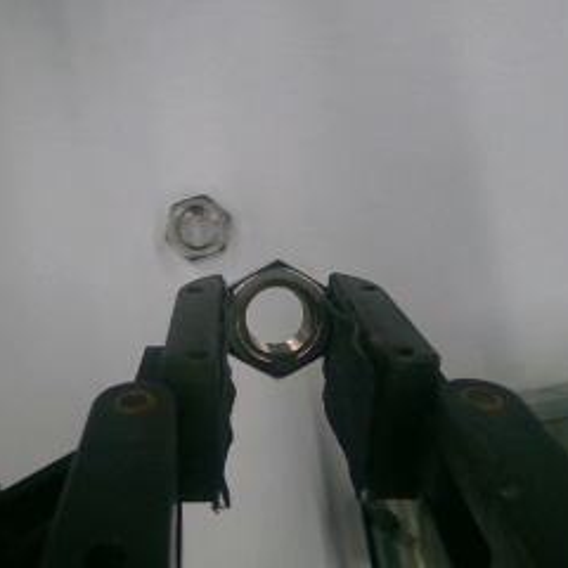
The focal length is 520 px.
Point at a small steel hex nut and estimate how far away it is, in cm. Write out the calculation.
Location: (199, 230)
Edges: (198, 195), (198, 259)
Size in pixels = 259 - 195 = 64 px
Physical size ≈ 2.2 cm
Distance = focal length * physical size / size in pixels = 520 * 2.2 / 64 = 17.9 cm
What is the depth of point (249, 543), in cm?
17.9
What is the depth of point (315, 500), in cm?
18.0
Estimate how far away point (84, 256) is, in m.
0.179
